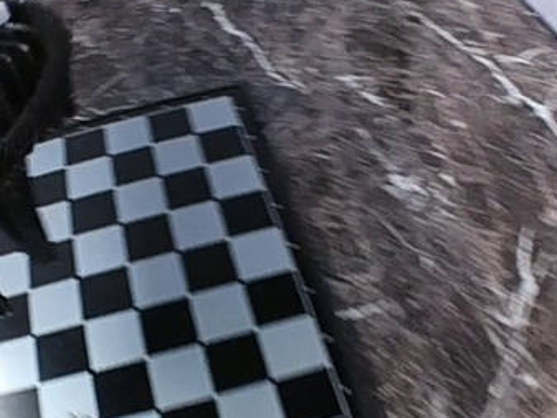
- Which is the more faraway one, the spot at (390, 276) or the spot at (465, 417)? Reply in plain English.
- Of the spot at (390, 276) and the spot at (465, 417), the camera is farther from the spot at (390, 276).
- how far is it the spot at (387, 137) to the spot at (465, 417)
Reply in plain English.
- The estimated distance from the spot at (465, 417) to the spot at (387, 137) is 8 inches.
- The spot at (488, 119) farther than the spot at (276, 314) by? Reply in plain English.
- Along the optical axis, the spot at (488, 119) lies beyond the spot at (276, 314) by 5 inches.
